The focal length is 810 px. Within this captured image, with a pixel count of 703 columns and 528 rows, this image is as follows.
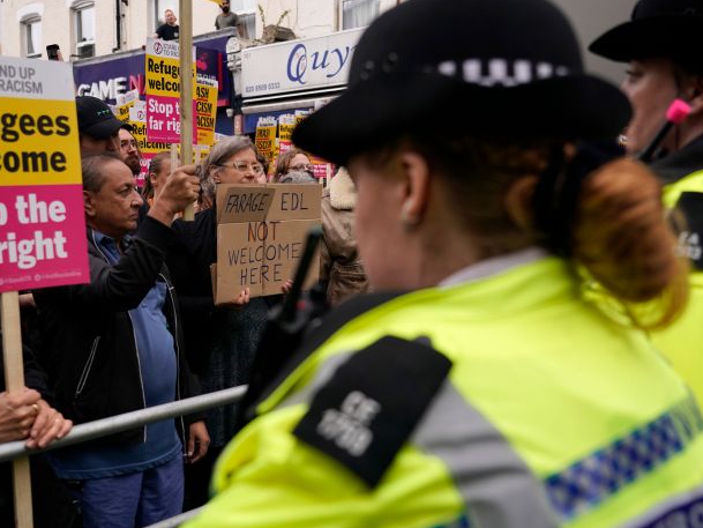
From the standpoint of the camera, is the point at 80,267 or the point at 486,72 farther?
the point at 80,267

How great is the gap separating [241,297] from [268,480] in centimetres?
298

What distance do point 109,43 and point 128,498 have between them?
62.5 ft

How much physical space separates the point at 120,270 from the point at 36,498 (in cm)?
81

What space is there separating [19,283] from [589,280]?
1817 millimetres

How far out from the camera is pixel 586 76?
3.20 feet

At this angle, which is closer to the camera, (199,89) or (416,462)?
(416,462)

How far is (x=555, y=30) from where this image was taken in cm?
99

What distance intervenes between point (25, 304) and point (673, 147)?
265 centimetres

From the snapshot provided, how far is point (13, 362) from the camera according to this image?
2.23 metres

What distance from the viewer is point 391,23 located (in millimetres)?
981

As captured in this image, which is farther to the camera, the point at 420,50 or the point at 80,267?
the point at 80,267

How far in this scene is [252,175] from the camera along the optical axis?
4569mm

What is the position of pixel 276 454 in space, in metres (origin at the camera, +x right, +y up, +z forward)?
(-0.08, -0.20, 0.85)

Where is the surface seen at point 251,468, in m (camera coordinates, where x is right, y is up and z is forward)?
(-0.11, -0.22, 0.88)

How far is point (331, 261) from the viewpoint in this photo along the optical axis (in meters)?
4.36

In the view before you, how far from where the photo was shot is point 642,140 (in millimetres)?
1749

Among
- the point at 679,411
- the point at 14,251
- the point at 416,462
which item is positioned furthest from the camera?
the point at 14,251

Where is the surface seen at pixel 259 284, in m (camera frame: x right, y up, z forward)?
(-0.45, -0.10, 3.89)

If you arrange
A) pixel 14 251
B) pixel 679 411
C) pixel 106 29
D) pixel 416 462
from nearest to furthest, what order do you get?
pixel 416 462 < pixel 679 411 < pixel 14 251 < pixel 106 29

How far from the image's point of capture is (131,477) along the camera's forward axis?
9.66 ft

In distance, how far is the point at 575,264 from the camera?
103 cm

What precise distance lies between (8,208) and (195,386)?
4.34ft
